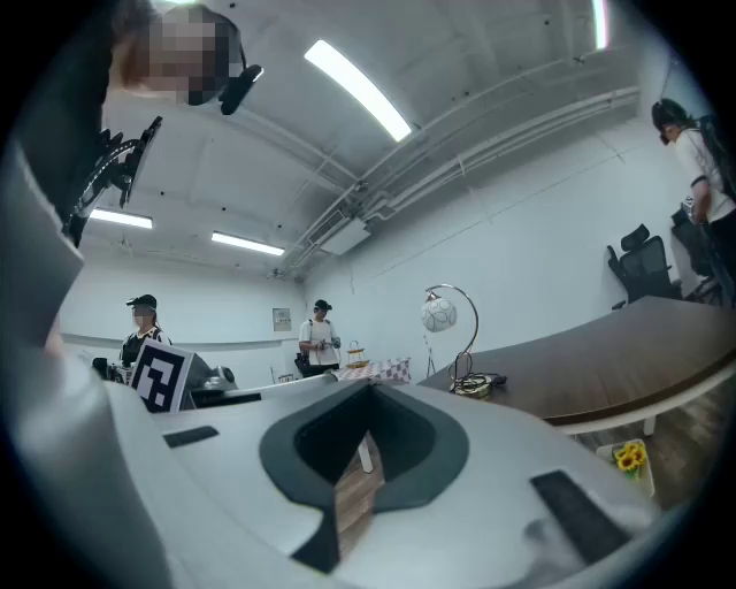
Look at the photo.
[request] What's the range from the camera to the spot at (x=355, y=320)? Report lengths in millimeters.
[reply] The spot at (x=355, y=320) has a depth from the camera of 3324 millimeters.
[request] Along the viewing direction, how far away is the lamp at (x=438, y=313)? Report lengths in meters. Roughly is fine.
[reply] In camera coordinates, the lamp at (x=438, y=313) has a depth of 0.55 meters.
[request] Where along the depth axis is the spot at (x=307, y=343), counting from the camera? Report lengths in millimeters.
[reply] The distance between the lens and the spot at (x=307, y=343) is 2197 millimeters.
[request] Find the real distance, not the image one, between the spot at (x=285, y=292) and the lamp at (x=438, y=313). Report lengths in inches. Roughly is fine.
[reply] The segment joining the spot at (x=285, y=292) and the lamp at (x=438, y=313) has a length of 169 inches.
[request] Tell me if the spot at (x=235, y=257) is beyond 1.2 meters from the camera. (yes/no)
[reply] Yes
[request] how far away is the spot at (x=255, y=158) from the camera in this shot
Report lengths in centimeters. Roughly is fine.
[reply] The spot at (x=255, y=158) has a depth from the camera of 170 centimeters.
